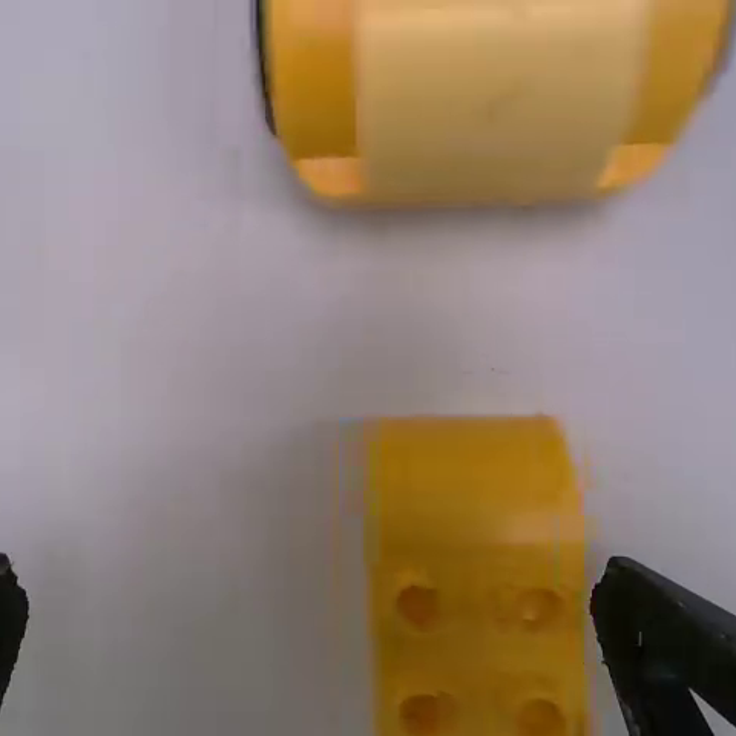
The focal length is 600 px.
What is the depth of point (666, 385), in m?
0.102
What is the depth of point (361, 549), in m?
0.111
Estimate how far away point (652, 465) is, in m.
0.103
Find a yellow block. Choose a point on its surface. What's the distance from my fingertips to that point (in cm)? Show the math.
Where the fingertips would meet: pixel (306, 591), depth ≈ 9.5 cm
Yellow block: pixel (476, 540), depth ≈ 8.6 cm
Ahead = object depth − fingertip depth = 8.6 − 9.5 = -0.9 cm
Right of the fingertips ≈ 2.4 cm
Down from the fingertips ≈ -1.0 cm
Total distance = √(ahead² + right² + down²) = √((-0.9)² + 2.4² + (-1.0)²) = 2.8 cm
